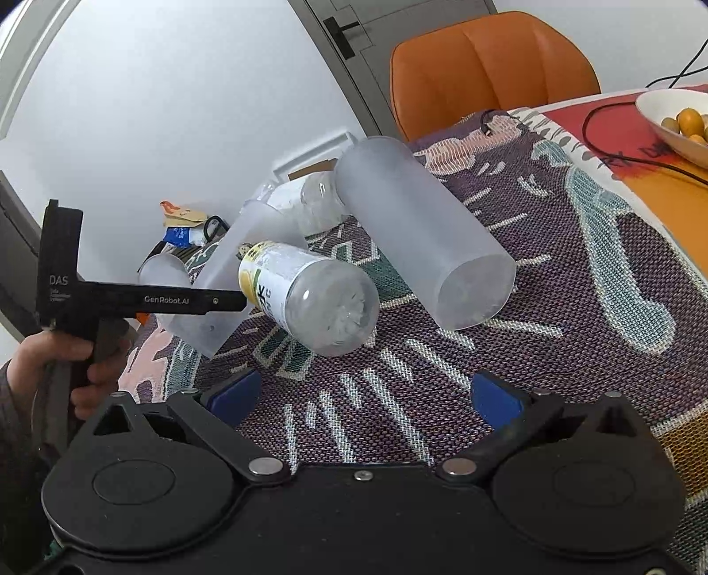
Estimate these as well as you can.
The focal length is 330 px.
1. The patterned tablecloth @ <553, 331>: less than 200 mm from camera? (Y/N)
Y
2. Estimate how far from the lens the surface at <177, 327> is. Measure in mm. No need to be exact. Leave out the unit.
282
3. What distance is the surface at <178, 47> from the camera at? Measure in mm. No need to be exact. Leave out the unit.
1157
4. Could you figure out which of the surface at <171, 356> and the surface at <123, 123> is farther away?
surface at <123, 123>
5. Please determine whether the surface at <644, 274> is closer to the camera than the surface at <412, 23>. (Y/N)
Y
